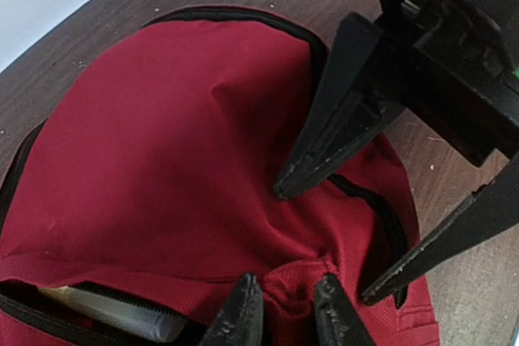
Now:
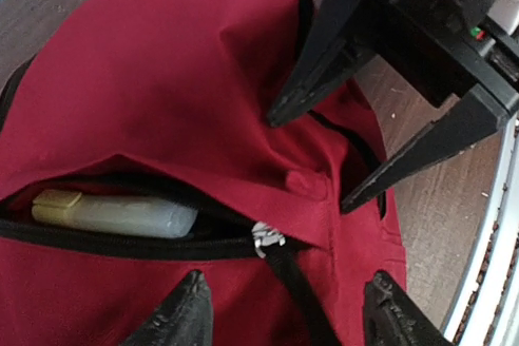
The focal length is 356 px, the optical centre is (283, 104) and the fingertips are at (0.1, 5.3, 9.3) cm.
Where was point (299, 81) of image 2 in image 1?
[307, 146]
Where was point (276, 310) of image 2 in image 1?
out of view
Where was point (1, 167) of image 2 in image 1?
[13, 233]
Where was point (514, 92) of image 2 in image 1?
out of view
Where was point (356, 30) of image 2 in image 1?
[374, 80]
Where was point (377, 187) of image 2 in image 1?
[406, 277]
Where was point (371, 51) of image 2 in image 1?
[398, 104]
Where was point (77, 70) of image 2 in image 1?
[83, 135]
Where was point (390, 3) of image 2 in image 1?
[415, 48]
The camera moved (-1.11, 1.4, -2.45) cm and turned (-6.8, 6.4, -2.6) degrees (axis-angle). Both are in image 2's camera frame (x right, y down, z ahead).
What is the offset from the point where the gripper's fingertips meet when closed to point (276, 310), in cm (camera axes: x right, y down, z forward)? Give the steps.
Match in image 1: out of view, so can't triangulate
Depth ≈ 12.7 cm
Right of the camera ≈ -0.3 cm
Down from the camera ≈ 8.3 cm
From the fingertips = (right, down, depth) - fingertips = (-0.3, 8.3, 12.7) - (0.1, 5.3, 9.3) = (-0.4, 3.0, 3.4) cm
Between the fingers? no
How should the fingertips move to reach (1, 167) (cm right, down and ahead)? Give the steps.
Match in image 1: (13, 233)
Lens distortion: too large to triangulate
Depth ≈ 20.7 cm
Right of the camera ≈ -21.2 cm
Down from the camera ≈ 4.7 cm
From the fingertips = (right, down, depth) - fingertips = (-21.2, 4.7, 20.7) - (0.1, 5.3, 9.3) = (-21.3, -0.6, 11.4) cm
Between the fingers? no
